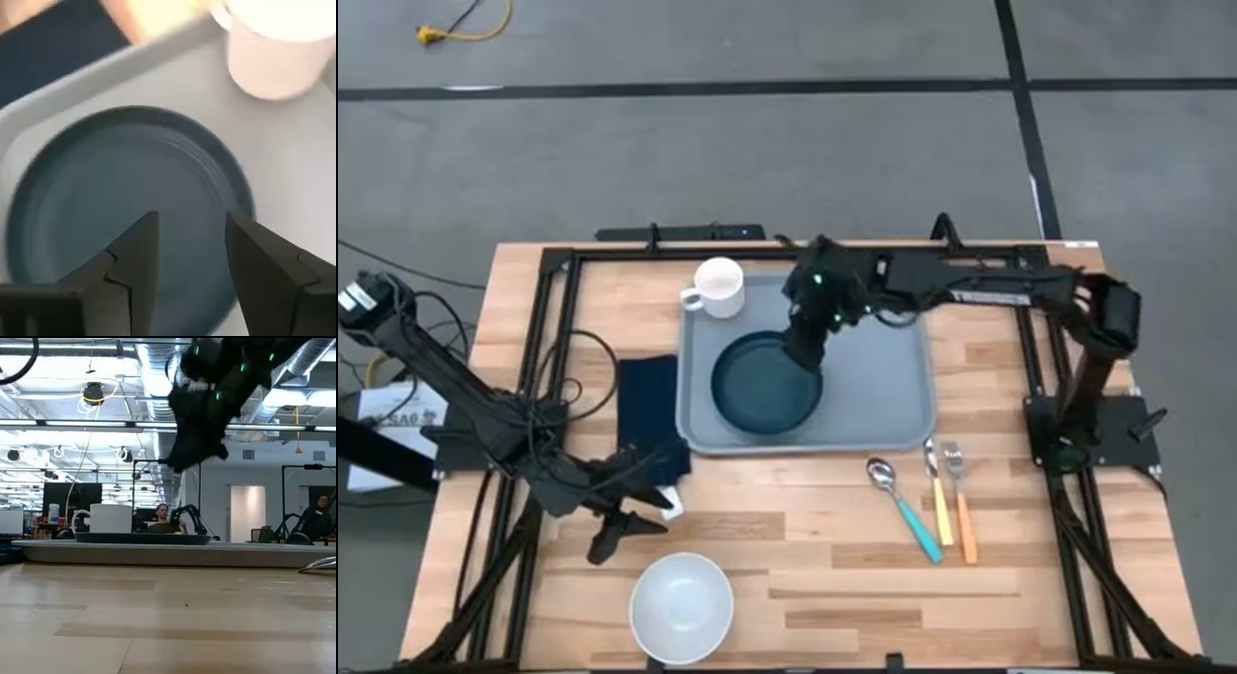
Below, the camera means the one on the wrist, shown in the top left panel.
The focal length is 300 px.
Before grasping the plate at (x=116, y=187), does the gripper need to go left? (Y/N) Y.
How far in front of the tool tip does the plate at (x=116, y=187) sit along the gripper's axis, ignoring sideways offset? 14.4 centimeters.
